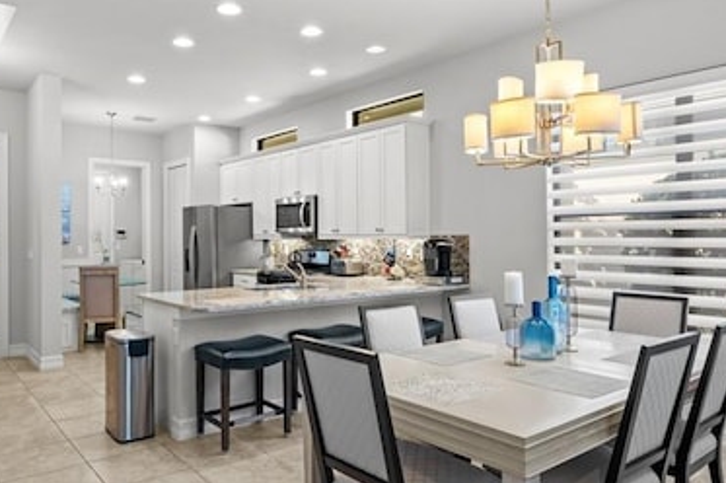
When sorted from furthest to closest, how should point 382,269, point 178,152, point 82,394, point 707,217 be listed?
point 178,152, point 382,269, point 82,394, point 707,217

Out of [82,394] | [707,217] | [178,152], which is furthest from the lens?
[178,152]

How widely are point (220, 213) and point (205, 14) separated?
3.46m

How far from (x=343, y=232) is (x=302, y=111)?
1.82 m

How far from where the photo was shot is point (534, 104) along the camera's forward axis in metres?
2.55

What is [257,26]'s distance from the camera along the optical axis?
4.37 m

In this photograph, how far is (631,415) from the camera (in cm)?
195

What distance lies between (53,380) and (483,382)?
4354mm

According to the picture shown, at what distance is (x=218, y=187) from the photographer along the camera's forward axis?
7945mm

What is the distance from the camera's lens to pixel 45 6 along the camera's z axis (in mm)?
3852

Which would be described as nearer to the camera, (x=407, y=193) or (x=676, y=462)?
(x=676, y=462)

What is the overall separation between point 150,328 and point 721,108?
3.95 meters

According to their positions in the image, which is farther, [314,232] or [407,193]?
[314,232]

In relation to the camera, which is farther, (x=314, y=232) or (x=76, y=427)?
(x=314, y=232)

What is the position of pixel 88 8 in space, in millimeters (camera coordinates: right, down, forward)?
(-1907, -1611, 3923)

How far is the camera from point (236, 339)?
3905 millimetres

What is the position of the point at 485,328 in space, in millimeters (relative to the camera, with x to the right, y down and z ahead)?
(698, 503, 3476)

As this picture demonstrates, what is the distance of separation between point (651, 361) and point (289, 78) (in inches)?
184

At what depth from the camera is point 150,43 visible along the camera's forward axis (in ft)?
15.3

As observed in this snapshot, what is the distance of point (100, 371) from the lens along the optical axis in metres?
5.54

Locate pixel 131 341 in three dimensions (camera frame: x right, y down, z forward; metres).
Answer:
(-1.49, 0.64, 3.64)

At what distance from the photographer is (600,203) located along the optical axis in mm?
4307

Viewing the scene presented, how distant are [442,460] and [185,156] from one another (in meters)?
6.70
